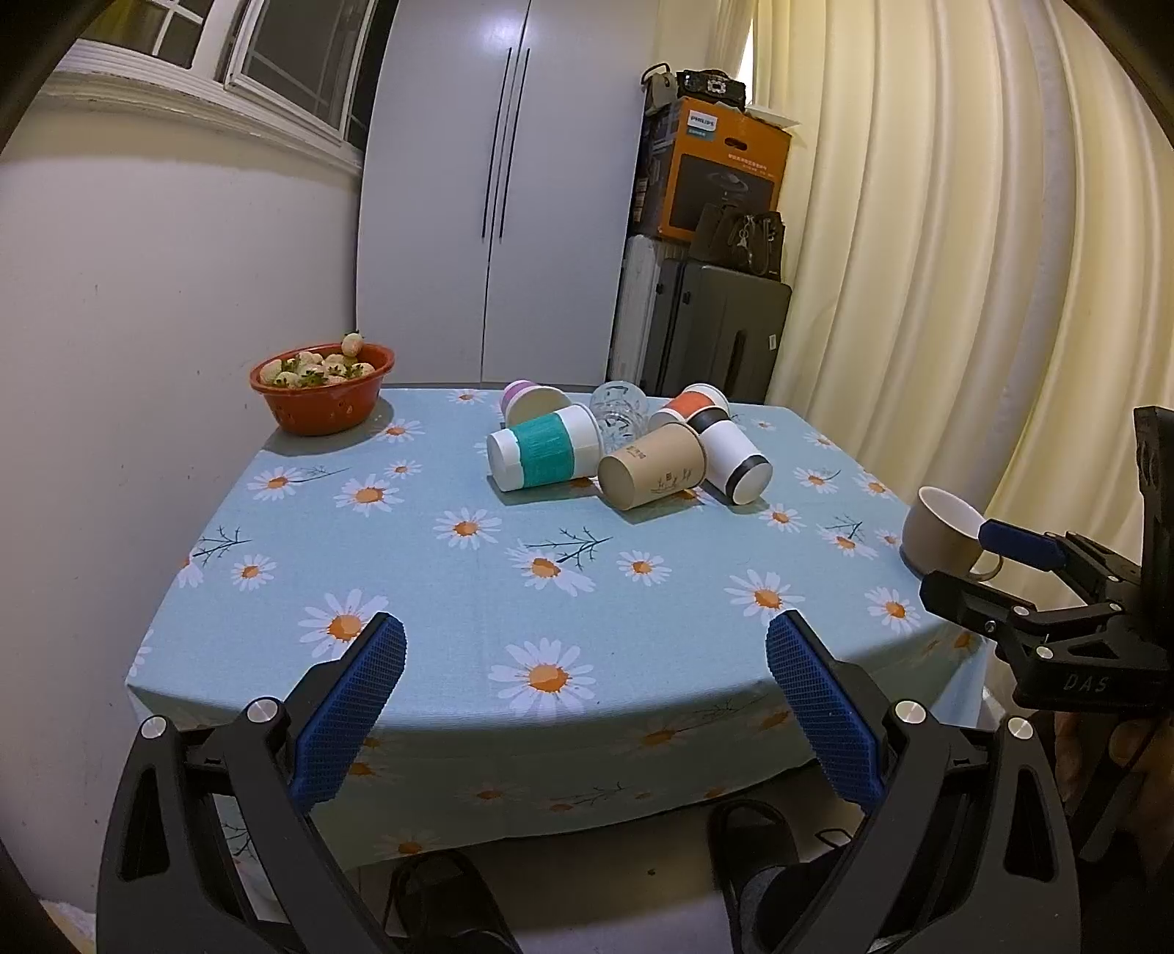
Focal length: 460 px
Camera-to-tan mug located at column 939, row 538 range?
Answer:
~340 mm
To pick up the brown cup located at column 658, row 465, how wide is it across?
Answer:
~56 mm
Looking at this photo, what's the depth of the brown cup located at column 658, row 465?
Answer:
~396 mm
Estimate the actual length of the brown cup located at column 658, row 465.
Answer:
~102 mm
